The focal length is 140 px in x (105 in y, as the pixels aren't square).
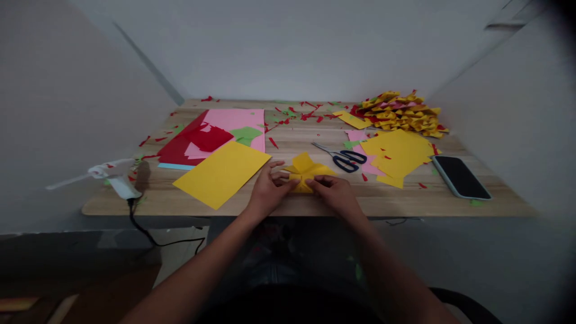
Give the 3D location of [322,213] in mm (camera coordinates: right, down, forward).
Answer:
(79, 159, 316)

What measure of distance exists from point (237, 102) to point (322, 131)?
0.398 meters

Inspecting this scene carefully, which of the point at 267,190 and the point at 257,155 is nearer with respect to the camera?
the point at 267,190

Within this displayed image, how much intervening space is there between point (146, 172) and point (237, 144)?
0.247 metres

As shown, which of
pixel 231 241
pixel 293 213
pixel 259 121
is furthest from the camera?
pixel 259 121

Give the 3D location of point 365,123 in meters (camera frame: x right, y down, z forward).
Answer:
(0.285, -0.177, 0.513)

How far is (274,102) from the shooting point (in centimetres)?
60.1

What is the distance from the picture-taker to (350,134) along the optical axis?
475mm

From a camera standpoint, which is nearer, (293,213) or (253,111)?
(293,213)

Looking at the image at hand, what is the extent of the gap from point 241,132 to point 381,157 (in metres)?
0.436

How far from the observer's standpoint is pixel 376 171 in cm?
37.5

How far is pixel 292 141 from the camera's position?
44.5 centimetres

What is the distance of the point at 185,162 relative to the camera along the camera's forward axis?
38.0 cm

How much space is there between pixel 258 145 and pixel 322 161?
0.640 feet

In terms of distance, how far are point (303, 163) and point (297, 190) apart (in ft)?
0.256

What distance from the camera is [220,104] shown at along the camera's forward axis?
57.6cm

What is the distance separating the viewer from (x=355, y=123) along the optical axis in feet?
1.694

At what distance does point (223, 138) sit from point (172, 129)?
0.673ft

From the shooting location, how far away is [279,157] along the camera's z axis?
391 millimetres

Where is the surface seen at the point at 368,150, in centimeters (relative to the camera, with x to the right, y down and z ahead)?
(24.2, -3.9, 42.3)

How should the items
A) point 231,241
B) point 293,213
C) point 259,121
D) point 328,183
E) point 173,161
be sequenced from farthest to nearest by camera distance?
point 259,121 > point 173,161 > point 293,213 > point 328,183 > point 231,241

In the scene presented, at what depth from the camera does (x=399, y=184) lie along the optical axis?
35.4cm

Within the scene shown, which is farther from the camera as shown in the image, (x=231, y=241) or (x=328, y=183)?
(x=328, y=183)
